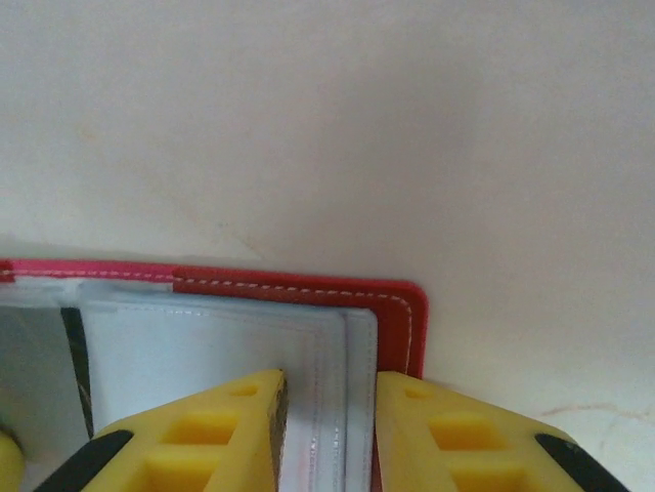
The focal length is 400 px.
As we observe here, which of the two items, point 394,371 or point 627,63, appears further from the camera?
point 394,371

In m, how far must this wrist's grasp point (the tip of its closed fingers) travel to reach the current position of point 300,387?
0.008

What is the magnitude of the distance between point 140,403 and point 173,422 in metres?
0.046

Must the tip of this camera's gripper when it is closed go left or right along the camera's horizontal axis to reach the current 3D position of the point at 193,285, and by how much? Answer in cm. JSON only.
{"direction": "left", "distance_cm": 3.3}

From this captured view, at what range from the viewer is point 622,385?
88 millimetres

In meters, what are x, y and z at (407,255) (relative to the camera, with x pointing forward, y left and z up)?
(0.087, -0.018, -0.002)

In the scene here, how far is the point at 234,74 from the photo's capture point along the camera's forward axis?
0.082 m

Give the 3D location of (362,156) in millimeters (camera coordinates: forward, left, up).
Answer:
(82, -8, 18)

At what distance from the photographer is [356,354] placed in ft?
0.304

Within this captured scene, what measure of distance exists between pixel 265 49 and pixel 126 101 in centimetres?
3.3

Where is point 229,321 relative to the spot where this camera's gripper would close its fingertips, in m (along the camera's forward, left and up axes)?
(0.001, 0.024, 0.016)

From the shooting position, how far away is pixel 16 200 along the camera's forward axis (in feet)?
0.325

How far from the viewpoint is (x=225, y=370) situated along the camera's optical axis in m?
0.099

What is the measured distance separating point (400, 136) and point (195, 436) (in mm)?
69

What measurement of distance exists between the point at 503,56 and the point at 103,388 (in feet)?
0.400

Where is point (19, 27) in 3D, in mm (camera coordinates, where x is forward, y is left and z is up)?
(86, 66, 47)

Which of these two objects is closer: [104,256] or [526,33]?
[526,33]

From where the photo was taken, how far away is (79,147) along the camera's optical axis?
92 mm

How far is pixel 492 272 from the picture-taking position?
0.085 m

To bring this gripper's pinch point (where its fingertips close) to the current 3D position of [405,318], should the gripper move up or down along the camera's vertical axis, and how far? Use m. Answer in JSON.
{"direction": "up", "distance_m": 0.018}

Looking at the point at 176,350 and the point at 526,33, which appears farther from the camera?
the point at 176,350

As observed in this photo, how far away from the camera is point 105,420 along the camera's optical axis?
110 mm

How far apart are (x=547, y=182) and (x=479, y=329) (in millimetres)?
34

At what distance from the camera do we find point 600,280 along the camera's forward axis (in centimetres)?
8.2

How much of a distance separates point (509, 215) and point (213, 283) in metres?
0.067
